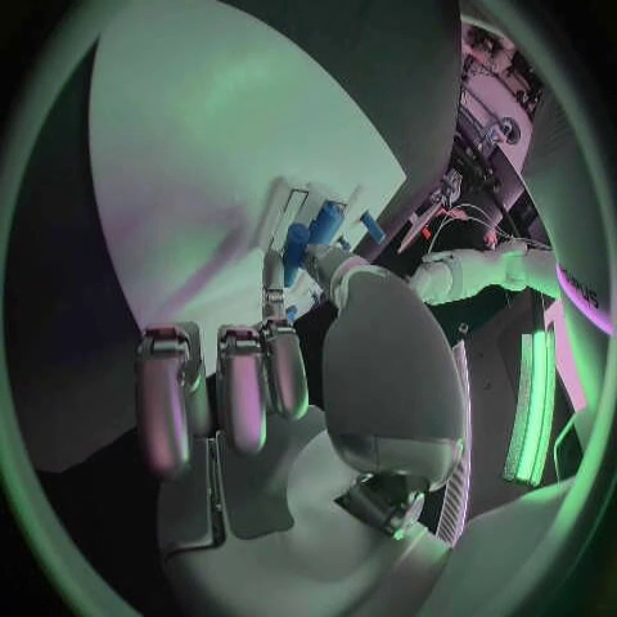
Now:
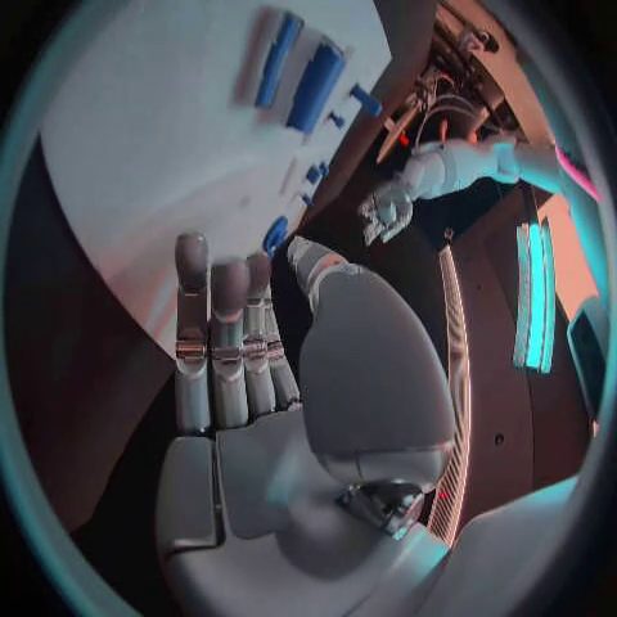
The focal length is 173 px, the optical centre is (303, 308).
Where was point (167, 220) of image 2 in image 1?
[196, 312]
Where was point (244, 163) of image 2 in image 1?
[259, 279]
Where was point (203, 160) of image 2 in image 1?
[227, 280]
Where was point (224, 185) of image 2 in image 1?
[241, 293]
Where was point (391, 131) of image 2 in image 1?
[414, 225]
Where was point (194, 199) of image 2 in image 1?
[218, 302]
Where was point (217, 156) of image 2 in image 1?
[238, 277]
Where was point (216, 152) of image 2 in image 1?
[237, 275]
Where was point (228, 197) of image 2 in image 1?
[244, 299]
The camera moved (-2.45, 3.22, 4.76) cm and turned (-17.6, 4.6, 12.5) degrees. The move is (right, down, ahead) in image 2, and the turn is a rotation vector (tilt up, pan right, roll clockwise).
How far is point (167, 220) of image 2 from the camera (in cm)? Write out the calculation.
Match in image 1: (196, 312)
Lens distortion: too large to triangulate
Estimated depth ≈ 9.3 cm
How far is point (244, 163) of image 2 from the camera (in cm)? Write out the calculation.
Match in image 1: (259, 279)
Lens distortion: too large to triangulate
Estimated depth ≈ 12.7 cm
